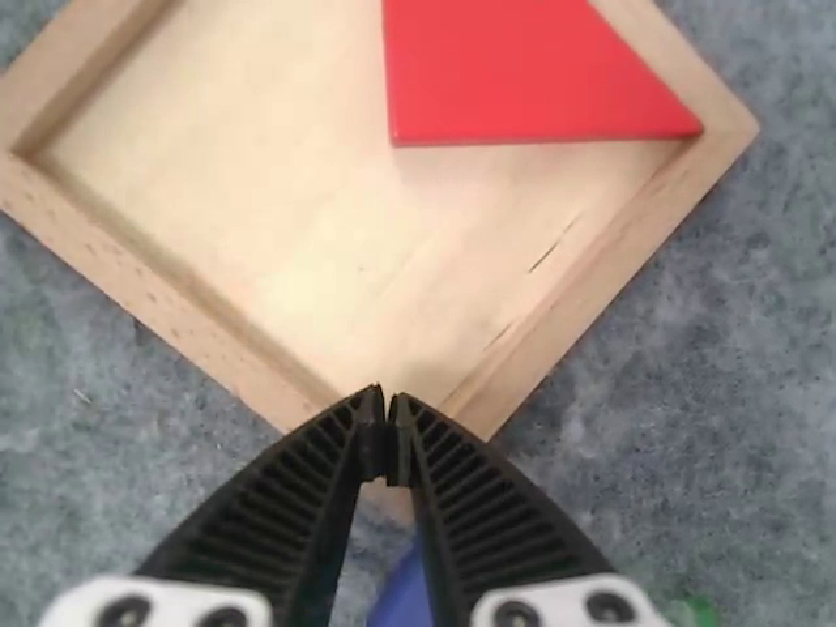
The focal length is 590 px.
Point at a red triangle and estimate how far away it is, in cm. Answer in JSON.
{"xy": [524, 72], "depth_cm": 12.5}
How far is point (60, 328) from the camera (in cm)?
12.7
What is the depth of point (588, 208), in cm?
13.8
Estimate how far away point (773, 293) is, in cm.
14.8
